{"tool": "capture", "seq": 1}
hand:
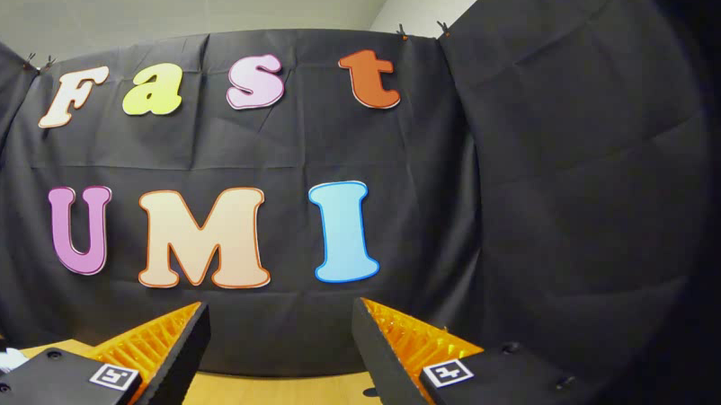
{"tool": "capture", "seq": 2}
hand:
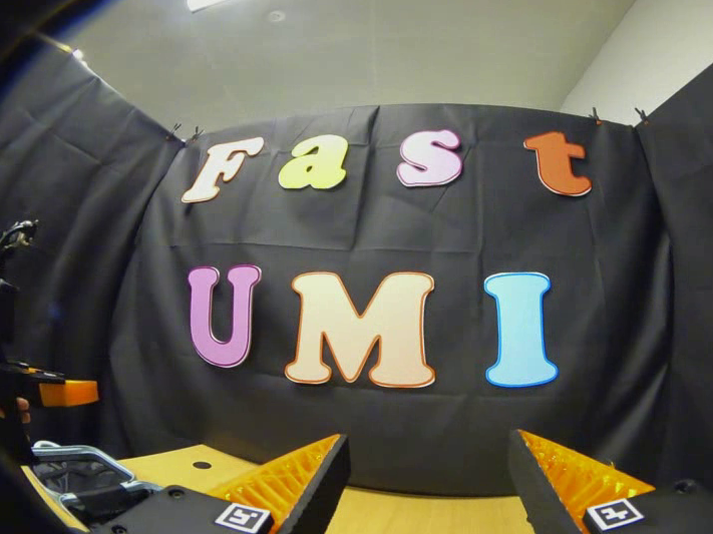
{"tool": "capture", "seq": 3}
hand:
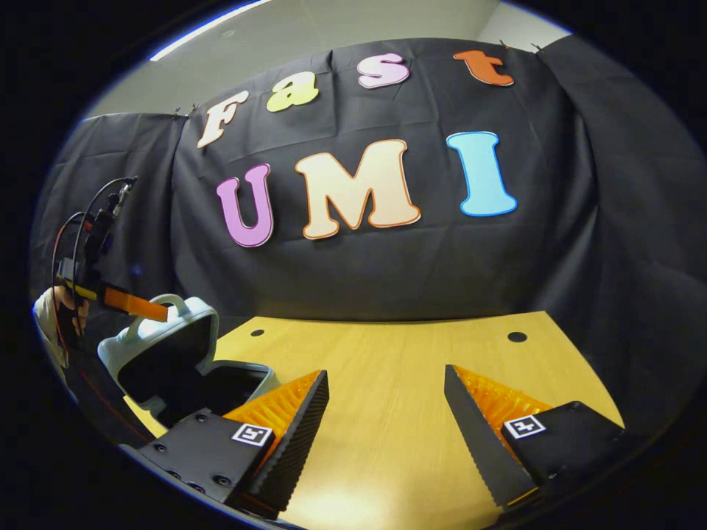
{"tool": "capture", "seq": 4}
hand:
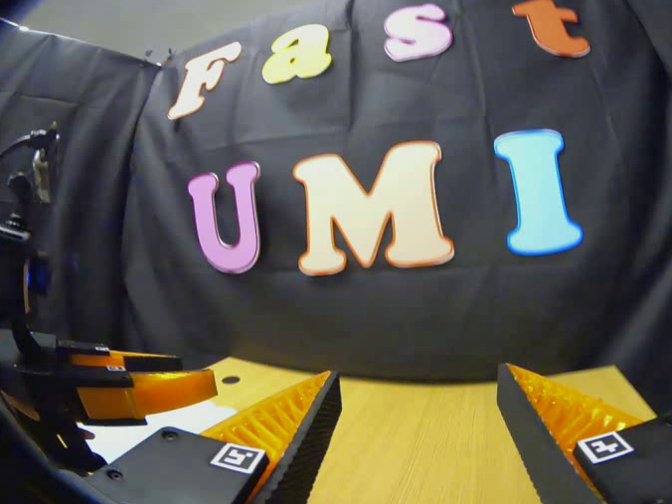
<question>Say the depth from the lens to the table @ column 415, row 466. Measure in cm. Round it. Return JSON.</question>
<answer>{"result_cm": 42}</answer>
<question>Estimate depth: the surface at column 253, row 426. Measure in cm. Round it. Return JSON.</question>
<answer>{"result_cm": 10}</answer>
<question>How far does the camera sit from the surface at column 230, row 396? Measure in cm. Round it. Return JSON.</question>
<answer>{"result_cm": 73}</answer>
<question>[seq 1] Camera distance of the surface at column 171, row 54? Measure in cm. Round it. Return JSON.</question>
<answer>{"result_cm": 73}</answer>
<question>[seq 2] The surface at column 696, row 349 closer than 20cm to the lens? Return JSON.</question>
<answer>{"result": false}</answer>
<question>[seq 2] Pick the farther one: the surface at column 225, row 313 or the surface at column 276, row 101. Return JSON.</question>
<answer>{"result": "surface at column 276, row 101"}</answer>
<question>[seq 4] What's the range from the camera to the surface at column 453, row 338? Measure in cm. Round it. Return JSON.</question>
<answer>{"result_cm": 67}</answer>
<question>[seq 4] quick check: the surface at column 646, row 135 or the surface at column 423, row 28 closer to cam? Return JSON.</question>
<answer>{"result": "surface at column 646, row 135"}</answer>
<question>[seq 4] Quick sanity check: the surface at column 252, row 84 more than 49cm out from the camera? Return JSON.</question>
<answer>{"result": true}</answer>
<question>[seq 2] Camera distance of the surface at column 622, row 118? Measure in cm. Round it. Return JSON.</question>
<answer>{"result_cm": 92}</answer>
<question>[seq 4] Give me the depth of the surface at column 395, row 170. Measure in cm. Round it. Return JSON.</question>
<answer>{"result_cm": 68}</answer>
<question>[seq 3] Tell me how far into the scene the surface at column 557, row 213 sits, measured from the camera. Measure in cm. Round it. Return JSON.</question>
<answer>{"result_cm": 52}</answer>
